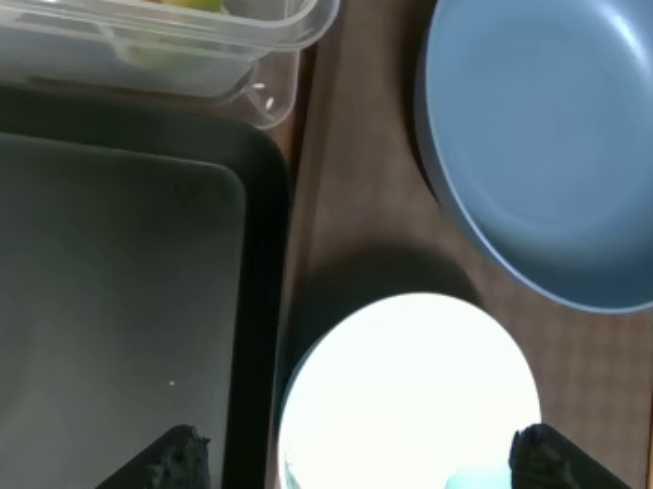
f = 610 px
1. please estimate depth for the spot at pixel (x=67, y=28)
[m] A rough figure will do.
about 0.20 metres
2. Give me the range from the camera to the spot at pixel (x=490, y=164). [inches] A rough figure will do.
about 12 inches
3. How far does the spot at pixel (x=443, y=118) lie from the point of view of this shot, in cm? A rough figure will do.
about 31 centimetres
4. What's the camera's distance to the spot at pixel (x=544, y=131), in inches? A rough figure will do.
about 13 inches
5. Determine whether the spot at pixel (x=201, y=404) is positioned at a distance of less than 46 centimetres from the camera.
yes
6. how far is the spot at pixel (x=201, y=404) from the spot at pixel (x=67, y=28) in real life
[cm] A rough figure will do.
about 16 centimetres
